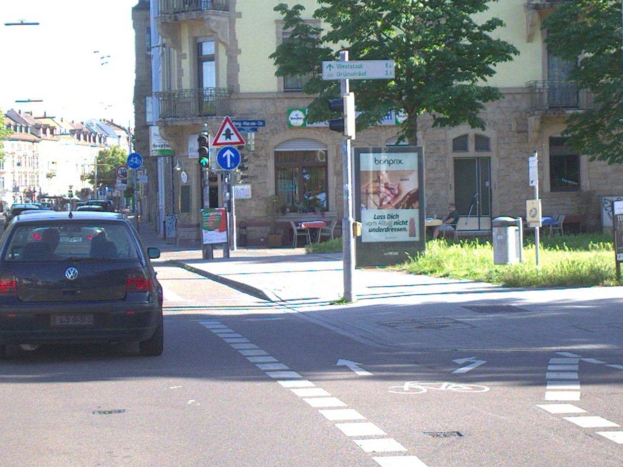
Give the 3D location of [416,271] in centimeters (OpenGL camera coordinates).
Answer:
(197, -71, -3187)

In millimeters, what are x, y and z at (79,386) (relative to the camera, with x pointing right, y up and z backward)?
(-1928, -1262, -14078)

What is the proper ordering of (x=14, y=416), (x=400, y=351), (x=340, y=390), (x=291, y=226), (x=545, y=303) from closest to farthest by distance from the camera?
(x=14, y=416) → (x=340, y=390) → (x=400, y=351) → (x=545, y=303) → (x=291, y=226)

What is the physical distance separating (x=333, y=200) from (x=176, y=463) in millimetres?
51291

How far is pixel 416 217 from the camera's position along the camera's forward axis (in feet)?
109

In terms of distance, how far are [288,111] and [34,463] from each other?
47577 millimetres

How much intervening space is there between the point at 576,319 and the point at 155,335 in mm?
6486

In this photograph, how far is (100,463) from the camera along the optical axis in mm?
9721

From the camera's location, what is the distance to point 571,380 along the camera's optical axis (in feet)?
45.2

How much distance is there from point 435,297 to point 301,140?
32.7 meters

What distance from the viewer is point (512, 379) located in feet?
45.6

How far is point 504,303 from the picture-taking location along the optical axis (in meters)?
22.8

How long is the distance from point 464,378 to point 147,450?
4481 mm

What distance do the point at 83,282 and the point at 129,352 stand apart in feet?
2.68

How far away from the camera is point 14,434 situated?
36.2 feet

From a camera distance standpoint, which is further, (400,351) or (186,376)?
(400,351)

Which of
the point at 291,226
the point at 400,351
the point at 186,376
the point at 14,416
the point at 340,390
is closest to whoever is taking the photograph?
the point at 14,416

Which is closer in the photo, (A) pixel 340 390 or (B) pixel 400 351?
(A) pixel 340 390

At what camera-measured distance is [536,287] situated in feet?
81.9

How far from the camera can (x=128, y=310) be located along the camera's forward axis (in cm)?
1506

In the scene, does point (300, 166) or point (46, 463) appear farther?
point (300, 166)

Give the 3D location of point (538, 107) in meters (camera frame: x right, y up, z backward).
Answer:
(7.64, 4.22, -57.57)

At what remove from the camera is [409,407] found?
39.9 feet
